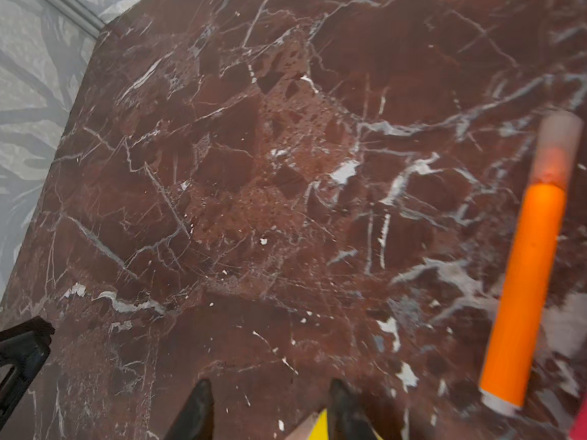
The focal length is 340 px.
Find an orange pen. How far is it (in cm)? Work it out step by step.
Location: (506, 370)
Edges: (497, 411), (565, 111)
Span in pixels = sqrt((565 - 497)**2 + (411 - 111)**2) = 308 px
Physical span ~ 13.5 cm
Depth = focal length * physical span / span in pixels = 340 * 13.5 / 308 = 14.9 cm
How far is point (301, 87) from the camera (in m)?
0.300
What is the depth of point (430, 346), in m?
0.179
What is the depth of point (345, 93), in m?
0.268
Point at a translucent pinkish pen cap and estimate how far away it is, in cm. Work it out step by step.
Location: (560, 129)
Edges: (548, 183), (564, 111)
Span in pixels = sqrt((564 - 548)**2 + (183 - 111)**2) = 74 px
Physical span ~ 3.6 cm
Depth = focal length * physical span / span in pixels = 340 * 3.6 / 74 = 16.5 cm
